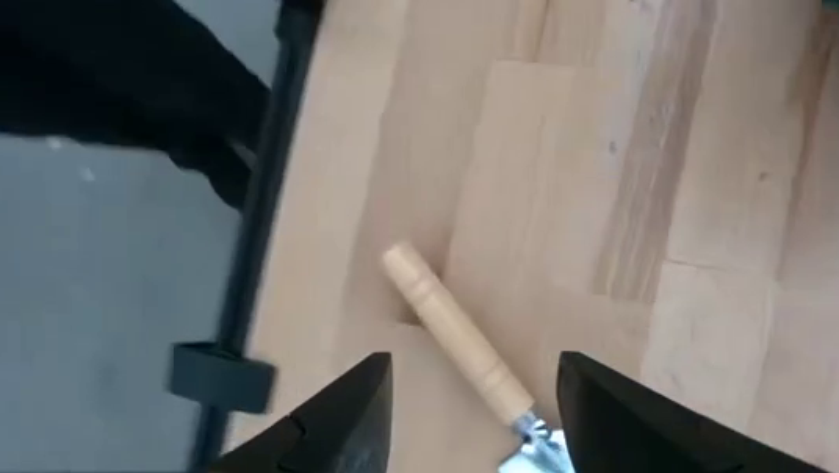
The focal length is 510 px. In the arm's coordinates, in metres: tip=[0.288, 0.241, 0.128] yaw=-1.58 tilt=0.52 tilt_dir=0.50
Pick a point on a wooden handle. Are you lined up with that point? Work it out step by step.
Wooden handle: at (475, 357)
Spot straight below the gripper: (521, 349)
Gap right in the picture ≈ -0.019 m
Gap up in the picture ≈ -0.003 m
Picture right, in the arm's axes = (cos(yaw), sin(yaw)) = (cos(-1.58), sin(-1.58)) = (-0.009, -1.000)
Picture up, in the arm's axes = (-sin(yaw), cos(yaw)) = (1.000, -0.009)
Move = gap right · picture right + gap up · picture up = -0.019 · (-0.009, -1.000) + (-0.003) · (1.000, -0.009) = (-0.003, 0.019) m
New position = tip + move = (0.288, 0.241) + (-0.003, 0.019) = (0.285, 0.260) m
Length of the move = √((-0.003)² + 0.019²) = 0.019 m
Lined up (within 0.02 m)? 0.019 < 0.02, so yes
